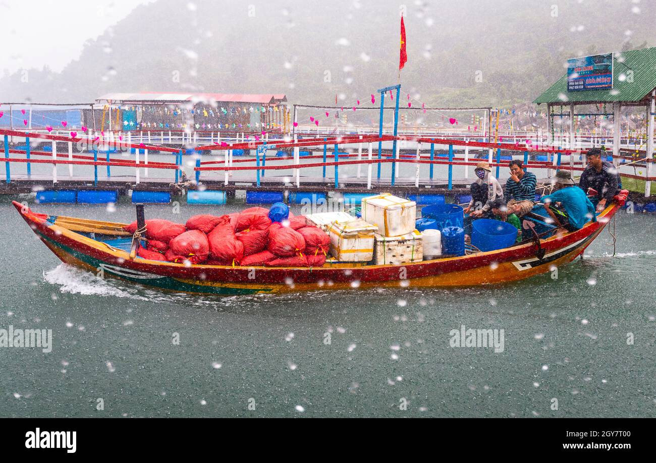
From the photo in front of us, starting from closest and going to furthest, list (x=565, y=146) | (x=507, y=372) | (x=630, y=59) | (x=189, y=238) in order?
(x=507, y=372), (x=189, y=238), (x=630, y=59), (x=565, y=146)

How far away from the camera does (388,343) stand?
8602 mm

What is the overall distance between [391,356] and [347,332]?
3.13 ft

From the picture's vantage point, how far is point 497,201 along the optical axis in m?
11.0

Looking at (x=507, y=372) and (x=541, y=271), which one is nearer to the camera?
(x=507, y=372)

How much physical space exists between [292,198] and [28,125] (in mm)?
45982

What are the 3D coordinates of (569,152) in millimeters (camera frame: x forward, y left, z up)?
(19828, -7929, 2604)

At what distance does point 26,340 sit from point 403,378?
5.28m

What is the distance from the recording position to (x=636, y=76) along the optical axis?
19062 millimetres

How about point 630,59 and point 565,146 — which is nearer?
point 630,59

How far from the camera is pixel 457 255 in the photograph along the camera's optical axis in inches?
416

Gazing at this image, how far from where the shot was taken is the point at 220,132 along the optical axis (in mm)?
51156

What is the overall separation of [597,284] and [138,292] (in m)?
8.27

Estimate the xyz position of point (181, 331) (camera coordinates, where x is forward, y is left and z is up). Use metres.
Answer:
(8.82, 2.13, -1.46)

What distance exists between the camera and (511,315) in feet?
31.6

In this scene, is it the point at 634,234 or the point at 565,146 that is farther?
the point at 565,146

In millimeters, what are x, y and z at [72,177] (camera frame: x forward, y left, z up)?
(21609, 9128, 1919)

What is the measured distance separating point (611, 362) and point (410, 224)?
3.71m

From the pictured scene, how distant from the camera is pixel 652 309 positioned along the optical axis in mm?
10062

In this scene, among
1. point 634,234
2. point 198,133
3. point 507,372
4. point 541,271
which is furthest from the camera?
point 198,133

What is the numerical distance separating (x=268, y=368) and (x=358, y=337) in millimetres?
1573

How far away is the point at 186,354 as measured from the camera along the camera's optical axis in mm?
8109
